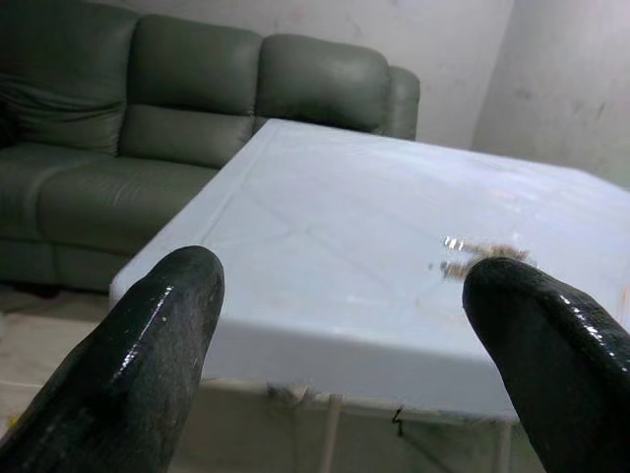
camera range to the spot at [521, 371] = 8 cm
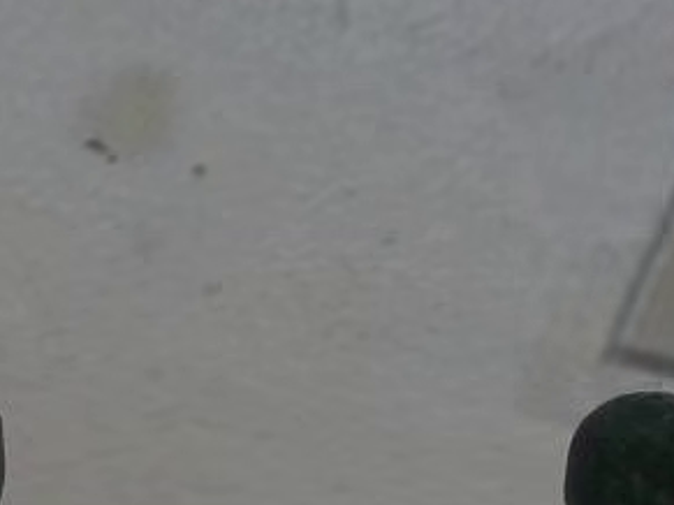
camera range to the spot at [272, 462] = 29 cm
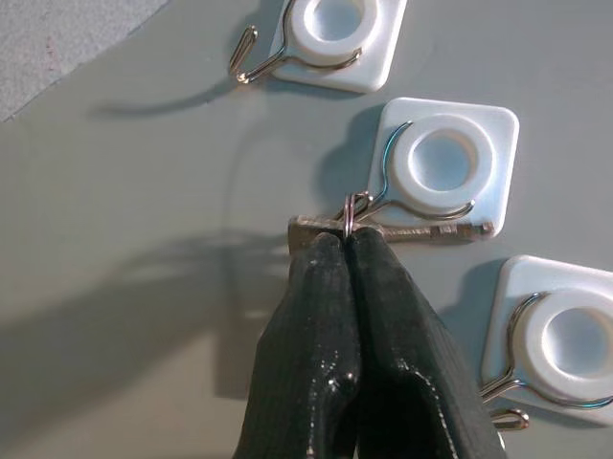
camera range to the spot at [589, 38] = 12 cm
